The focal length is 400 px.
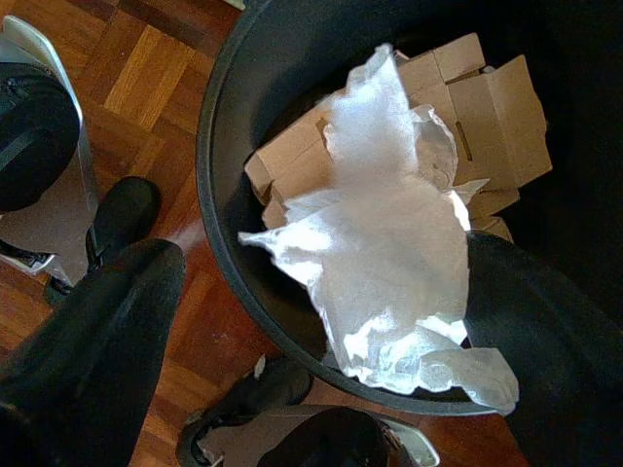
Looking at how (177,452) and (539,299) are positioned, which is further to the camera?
(177,452)

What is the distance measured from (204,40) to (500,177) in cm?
46.5

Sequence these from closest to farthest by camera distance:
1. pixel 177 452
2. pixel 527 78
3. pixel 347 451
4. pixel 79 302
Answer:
pixel 79 302 → pixel 347 451 → pixel 527 78 → pixel 177 452

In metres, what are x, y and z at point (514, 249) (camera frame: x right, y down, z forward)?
(0.044, 0.004, 0.084)

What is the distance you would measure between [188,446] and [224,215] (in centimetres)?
44.4

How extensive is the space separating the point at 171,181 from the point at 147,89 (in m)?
0.143

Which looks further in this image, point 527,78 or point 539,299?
point 527,78

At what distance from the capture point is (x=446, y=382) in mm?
89

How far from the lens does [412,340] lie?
0.096 metres

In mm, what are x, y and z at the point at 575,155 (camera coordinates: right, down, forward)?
(212, -60, 308)

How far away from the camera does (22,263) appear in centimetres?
37.0

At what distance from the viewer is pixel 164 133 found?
0.588 meters

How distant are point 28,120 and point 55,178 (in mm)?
59

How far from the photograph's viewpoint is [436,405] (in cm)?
21.8

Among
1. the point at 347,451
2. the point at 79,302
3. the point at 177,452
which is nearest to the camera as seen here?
the point at 79,302

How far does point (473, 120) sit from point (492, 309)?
0.295 m

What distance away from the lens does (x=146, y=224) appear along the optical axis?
1.892 feet

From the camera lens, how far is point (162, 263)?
8.6 centimetres

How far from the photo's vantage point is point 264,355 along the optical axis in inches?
23.02

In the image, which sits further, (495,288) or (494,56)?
(494,56)

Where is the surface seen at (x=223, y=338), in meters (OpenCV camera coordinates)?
(-0.129, 0.163, 0.593)

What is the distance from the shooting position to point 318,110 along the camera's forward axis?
0.312m

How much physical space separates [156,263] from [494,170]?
33.5 centimetres
